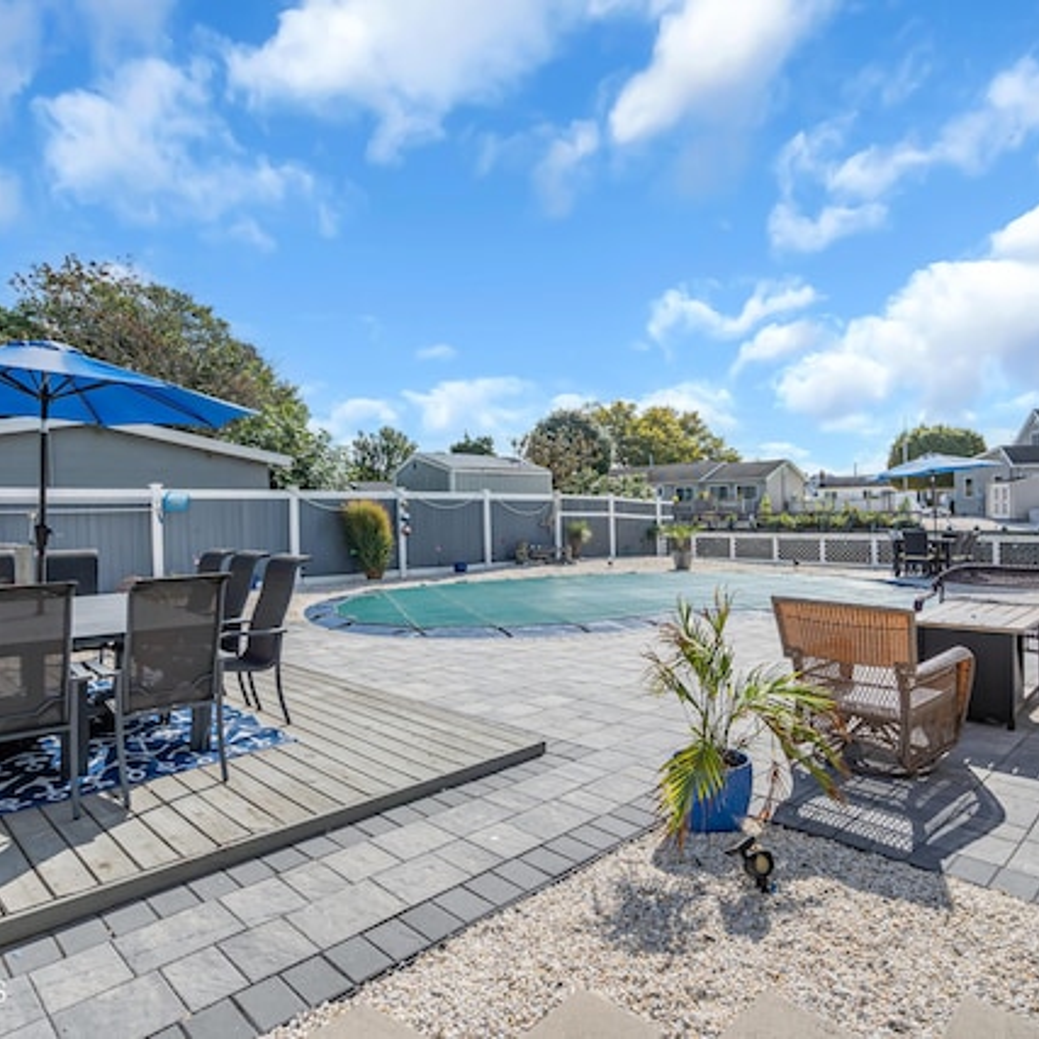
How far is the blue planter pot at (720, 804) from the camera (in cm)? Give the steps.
Edges: (740, 752), (709, 834)
Physical size ≈ 35.7 cm
Apparent size = √((740 − 709)² + (834 − 752)²) = 88 px
Focal length ≈ 700 px
Depth = focal length × physical size / apparent size = 700 × 35.7 / 88 = 284.0 cm
